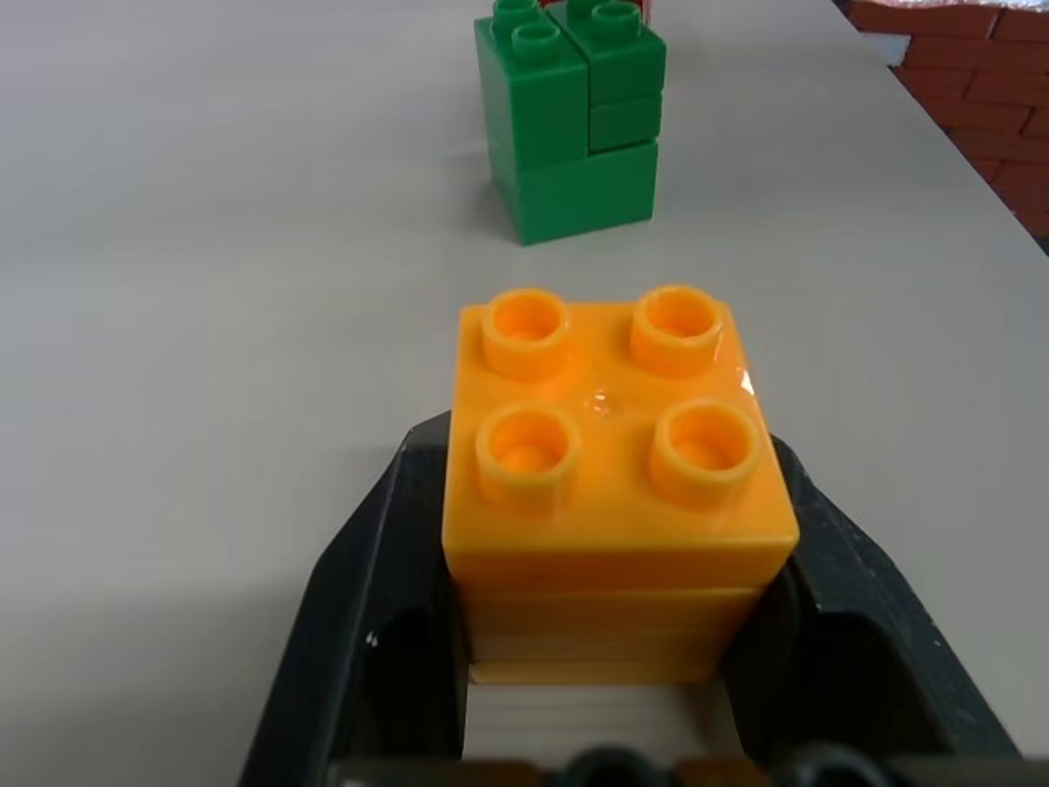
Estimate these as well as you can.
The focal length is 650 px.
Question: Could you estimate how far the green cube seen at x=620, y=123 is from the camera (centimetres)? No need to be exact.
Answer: 13 centimetres

